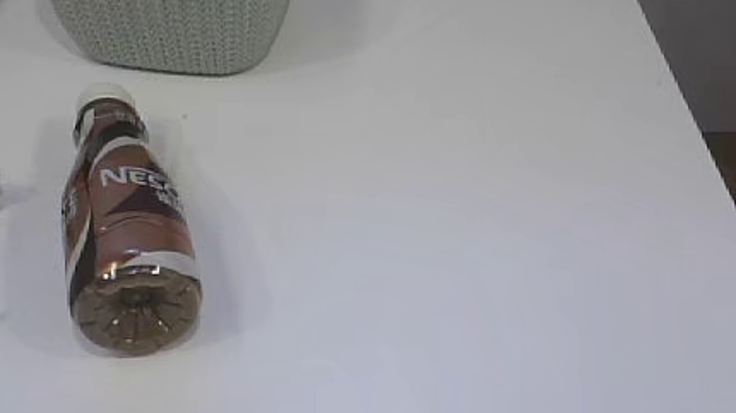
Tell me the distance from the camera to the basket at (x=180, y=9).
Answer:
approximately 0.486 meters
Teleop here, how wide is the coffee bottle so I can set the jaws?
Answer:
approximately 0.053 meters
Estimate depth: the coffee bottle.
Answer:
approximately 0.358 meters
